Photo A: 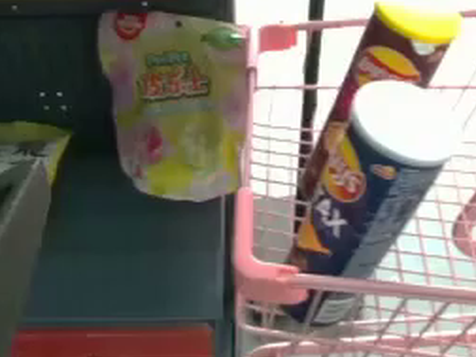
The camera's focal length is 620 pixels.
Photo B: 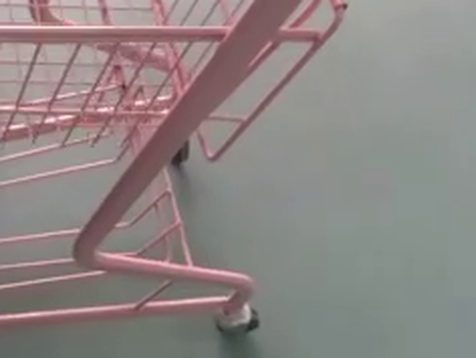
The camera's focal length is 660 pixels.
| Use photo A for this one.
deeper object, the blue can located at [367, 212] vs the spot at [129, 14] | The spot at [129, 14] |
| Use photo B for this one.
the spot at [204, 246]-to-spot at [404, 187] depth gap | 19.2 cm |
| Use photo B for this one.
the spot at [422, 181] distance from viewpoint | 141.3 cm |
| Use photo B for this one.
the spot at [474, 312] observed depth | 130.5 cm |
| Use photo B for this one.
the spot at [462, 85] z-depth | 158.2 cm |
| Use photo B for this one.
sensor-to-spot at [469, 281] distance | 133.5 cm |
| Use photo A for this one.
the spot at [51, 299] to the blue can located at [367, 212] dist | 38.1 cm |
